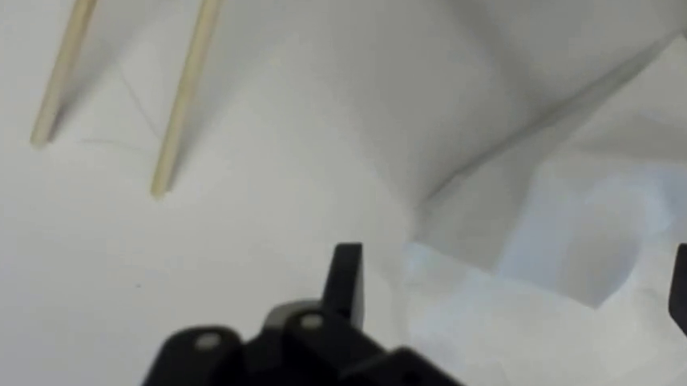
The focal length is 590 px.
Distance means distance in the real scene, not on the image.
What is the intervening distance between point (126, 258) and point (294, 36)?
0.100 meters

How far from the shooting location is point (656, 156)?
0.195 metres

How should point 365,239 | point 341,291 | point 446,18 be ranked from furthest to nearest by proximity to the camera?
point 365,239
point 446,18
point 341,291

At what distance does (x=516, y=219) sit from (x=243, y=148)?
0.099 metres

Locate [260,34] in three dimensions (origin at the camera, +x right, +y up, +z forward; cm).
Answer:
(-2.7, 5.2, 19.8)

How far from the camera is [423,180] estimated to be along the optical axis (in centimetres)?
20.5

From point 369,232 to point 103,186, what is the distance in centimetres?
9.4

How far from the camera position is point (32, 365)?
236mm

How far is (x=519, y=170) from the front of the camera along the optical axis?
20.1 centimetres

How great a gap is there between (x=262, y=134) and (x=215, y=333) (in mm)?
103

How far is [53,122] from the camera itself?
211 mm

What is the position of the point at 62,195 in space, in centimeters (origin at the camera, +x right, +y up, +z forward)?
(-9.7, -0.1, 21.8)

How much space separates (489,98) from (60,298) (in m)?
0.171

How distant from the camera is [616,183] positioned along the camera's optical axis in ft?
0.650

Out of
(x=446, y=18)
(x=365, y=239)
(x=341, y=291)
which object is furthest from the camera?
(x=365, y=239)

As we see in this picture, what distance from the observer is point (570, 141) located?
0.196 meters

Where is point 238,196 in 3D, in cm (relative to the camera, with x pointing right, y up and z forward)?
(-3.6, -0.1, 21.2)

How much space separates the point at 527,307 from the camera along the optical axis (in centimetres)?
21.2

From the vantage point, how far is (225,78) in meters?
0.202

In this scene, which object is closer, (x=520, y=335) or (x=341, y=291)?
(x=341, y=291)

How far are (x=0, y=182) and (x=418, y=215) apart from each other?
146mm

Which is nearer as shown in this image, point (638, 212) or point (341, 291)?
point (341, 291)
